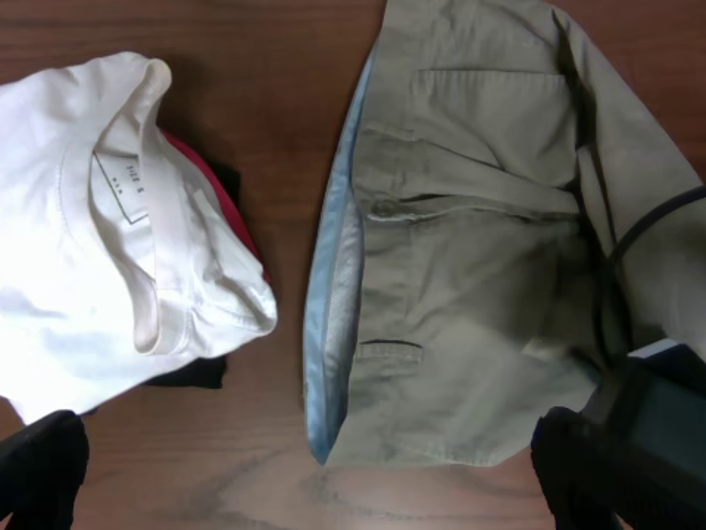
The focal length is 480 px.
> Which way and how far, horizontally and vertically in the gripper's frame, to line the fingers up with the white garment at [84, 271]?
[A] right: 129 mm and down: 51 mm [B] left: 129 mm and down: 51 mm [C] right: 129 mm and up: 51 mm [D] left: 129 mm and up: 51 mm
[B]
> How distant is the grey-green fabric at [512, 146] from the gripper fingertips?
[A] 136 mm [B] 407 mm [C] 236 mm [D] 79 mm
[B]
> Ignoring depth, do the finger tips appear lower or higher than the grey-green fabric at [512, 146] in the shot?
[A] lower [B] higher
[A]
